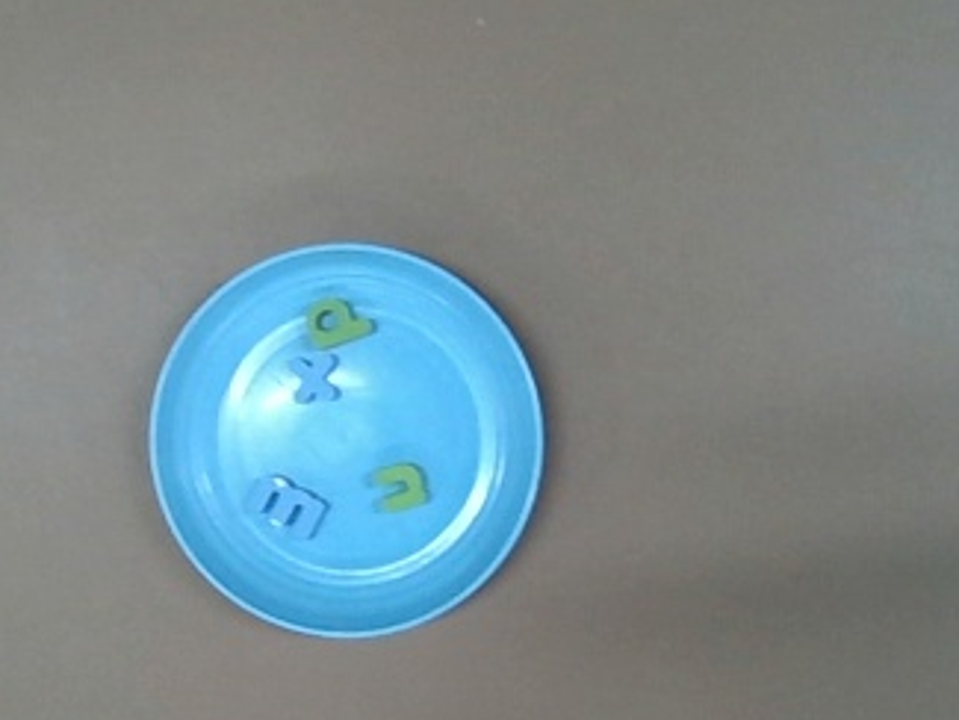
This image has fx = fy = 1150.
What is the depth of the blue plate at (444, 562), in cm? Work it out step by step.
True span: about 20.1 cm
Opposite edges: (149, 439), (544, 439)
Apparent span = 544 - 149 = 395 px
Distance from the camera = focal length * true span / apparent span = 1150 * 20.1 / 395 = 58.5 cm
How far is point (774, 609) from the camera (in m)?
0.595
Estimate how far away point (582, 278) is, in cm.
58.8
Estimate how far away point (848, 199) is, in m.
0.574
